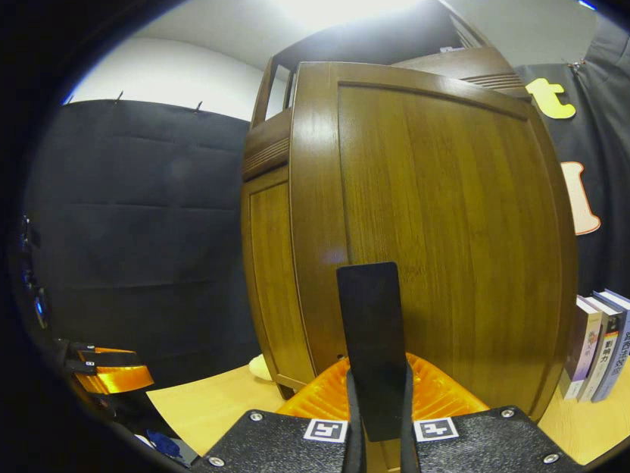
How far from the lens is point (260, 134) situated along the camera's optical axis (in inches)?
17.41

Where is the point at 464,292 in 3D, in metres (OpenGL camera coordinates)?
(0.119, -0.053, -0.164)

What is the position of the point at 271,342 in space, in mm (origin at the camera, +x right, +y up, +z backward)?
(-95, -223, -421)

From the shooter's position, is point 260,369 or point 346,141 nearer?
point 346,141

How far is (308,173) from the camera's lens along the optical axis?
175 mm

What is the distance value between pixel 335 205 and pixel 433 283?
0.329 ft

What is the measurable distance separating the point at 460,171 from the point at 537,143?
0.450ft

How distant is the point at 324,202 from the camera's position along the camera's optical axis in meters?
0.17

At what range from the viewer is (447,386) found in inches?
3.15

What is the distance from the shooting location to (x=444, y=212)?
0.17 meters

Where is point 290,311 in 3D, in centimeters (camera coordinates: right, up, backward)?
(-4.5, -13.7, -38.0)

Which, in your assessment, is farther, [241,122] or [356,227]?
[241,122]

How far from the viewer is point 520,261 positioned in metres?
0.16

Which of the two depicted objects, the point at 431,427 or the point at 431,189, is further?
the point at 431,189

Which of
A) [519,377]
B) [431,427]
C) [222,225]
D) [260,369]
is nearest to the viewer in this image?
[431,427]

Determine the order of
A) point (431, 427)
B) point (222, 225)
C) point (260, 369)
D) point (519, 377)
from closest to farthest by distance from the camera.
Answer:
point (431, 427) → point (519, 377) → point (260, 369) → point (222, 225)

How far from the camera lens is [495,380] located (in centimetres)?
15.3

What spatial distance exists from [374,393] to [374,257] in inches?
3.98

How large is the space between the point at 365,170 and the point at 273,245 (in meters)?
0.26

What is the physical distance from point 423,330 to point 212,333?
1.19 m

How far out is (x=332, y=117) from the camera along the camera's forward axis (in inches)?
7.01

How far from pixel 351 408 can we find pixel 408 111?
0.24 m

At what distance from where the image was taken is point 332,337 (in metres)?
0.16
